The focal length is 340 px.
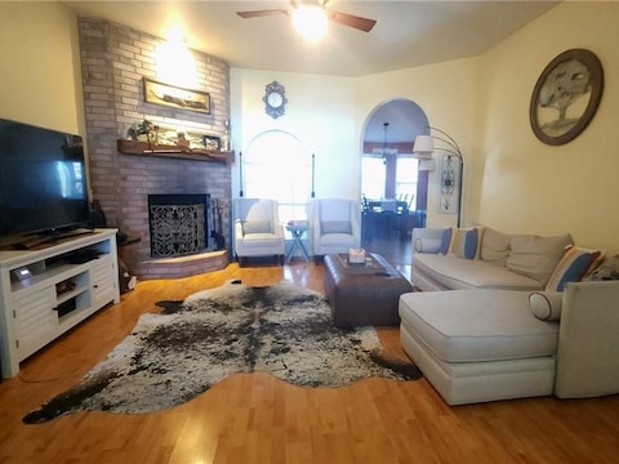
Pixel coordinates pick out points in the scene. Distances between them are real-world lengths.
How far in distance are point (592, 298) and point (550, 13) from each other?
2723mm

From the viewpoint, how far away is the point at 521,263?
2.77 m

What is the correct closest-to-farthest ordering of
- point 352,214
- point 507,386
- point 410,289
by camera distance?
point 507,386
point 410,289
point 352,214

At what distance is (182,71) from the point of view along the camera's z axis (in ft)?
14.7

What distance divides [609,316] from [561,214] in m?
1.43

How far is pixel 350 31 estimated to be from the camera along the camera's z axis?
3.60 meters

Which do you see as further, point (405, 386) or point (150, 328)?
point (150, 328)

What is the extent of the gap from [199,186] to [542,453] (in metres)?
4.56

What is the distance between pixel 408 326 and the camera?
222 centimetres

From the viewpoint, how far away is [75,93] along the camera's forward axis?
3792mm

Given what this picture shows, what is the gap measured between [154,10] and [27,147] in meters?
1.86

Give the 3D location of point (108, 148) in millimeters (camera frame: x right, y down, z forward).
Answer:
(-2242, -943, 4059)

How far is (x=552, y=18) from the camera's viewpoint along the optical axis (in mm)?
2856

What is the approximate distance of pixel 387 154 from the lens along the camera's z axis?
29.9 ft

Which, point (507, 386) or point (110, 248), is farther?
point (110, 248)

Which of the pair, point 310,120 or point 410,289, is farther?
point 310,120

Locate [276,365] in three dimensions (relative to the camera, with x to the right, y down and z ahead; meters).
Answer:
(-0.20, 0.88, 2.25)

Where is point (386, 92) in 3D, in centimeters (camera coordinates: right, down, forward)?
(117, -210, 498)

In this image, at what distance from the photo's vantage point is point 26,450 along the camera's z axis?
5.33 feet

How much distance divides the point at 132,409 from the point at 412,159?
8900 mm

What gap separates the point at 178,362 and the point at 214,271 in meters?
2.34

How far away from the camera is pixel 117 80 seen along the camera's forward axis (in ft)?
13.2

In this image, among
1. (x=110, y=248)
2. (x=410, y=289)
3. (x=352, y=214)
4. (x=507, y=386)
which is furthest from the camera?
(x=352, y=214)
